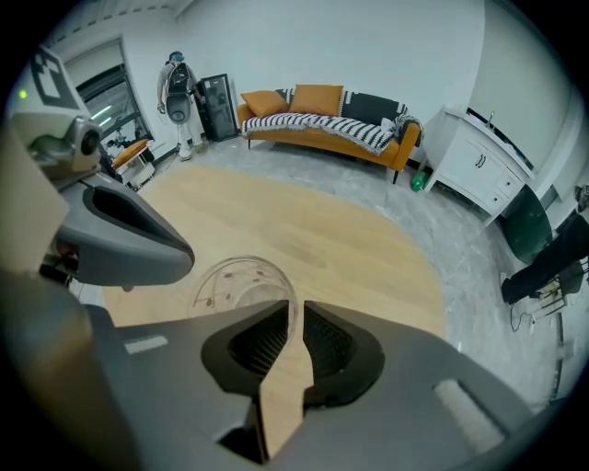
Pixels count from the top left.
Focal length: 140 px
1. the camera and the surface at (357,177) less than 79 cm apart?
no
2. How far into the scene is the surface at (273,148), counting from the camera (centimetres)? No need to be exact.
The surface at (273,148) has a depth from the camera of 145 cm.
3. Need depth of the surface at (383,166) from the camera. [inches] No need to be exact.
From the viewpoint of this photo, the surface at (383,166) is 47 in away.
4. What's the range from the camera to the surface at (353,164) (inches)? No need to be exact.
The z-distance from the camera to the surface at (353,164) is 47 in.
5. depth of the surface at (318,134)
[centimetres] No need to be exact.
From where the picture was taken, the surface at (318,134) is about 98 cm away.
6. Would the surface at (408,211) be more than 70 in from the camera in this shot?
no
